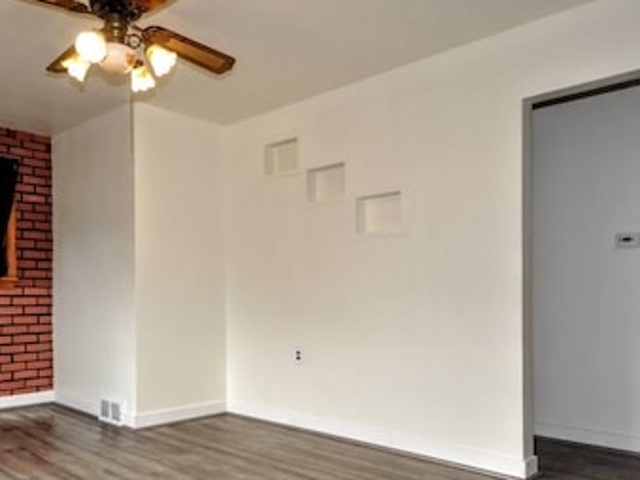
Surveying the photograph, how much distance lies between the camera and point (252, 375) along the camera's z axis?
5175mm

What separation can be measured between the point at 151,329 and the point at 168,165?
4.71 feet

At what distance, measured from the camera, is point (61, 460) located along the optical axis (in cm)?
367

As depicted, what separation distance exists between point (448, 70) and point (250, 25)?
1.35 m

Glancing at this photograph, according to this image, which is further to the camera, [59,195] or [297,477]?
[59,195]

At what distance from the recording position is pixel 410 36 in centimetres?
384

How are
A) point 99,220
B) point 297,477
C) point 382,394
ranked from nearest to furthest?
point 297,477 < point 382,394 < point 99,220

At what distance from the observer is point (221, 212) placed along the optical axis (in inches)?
217

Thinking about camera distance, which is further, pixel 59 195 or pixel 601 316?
pixel 59 195

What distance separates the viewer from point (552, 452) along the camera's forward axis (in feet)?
14.1

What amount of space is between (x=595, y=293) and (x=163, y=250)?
135 inches

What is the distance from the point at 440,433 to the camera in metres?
3.93

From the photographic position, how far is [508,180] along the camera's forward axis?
12.4 ft

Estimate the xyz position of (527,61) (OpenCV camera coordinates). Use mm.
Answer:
(1189, -1025, 3768)

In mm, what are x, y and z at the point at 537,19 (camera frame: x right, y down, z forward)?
(1218, -1243, 3728)

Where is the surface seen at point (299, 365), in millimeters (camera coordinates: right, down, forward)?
(-184, 1051, 4819)

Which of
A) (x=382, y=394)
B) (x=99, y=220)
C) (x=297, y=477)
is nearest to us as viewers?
(x=297, y=477)

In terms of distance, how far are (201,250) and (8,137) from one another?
86.3 inches

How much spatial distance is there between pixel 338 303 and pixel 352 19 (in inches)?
79.6

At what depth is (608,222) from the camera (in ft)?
15.3

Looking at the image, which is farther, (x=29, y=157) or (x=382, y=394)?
(x=29, y=157)

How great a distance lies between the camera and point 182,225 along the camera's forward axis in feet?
16.9

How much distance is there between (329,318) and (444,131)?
1.61 meters
